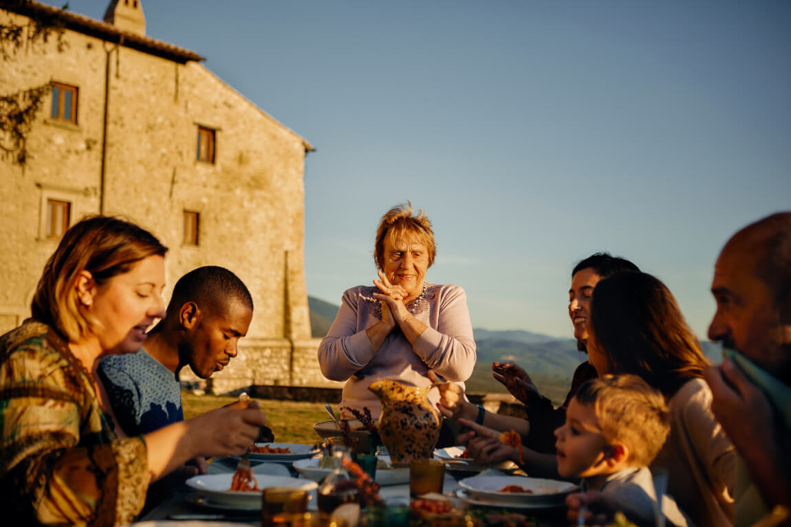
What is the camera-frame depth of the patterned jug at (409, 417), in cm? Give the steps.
Edge pixels: (393, 380), (393, 464)
Real size across the line of sight ≈ 31.5 cm
Size in the image = 464 - 380 = 84 px
Focal length ≈ 660 px
Distance = focal length · real size / size in the image = 660 · 31.5 / 84 = 247.5 cm
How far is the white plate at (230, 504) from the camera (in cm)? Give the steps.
Edge pixels: (186, 500), (261, 502)
Real size across the line of sight ≈ 22.3 cm
Size in the image = √((261 - 186)² + (502 - 500)²) = 75 px
Distance = focal length · real size / size in the image = 660 · 22.3 / 75 = 196.2 cm
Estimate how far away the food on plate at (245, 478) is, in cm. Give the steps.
Edge pixels: (229, 489), (259, 489)
Real size across the line of sight ≈ 9.2 cm
Size in the image = 259 - 229 = 30 px
Distance = focal length · real size / size in the image = 660 · 9.2 / 30 = 202.4 cm
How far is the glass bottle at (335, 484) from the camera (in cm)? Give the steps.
Edge pixels: (334, 446), (346, 503)
Real size across the line of sight ≈ 15.1 cm
Size in the image = √((346 - 334)² + (503 - 446)²) = 58 px
Distance = focal length · real size / size in the image = 660 · 15.1 / 58 = 171.8 cm
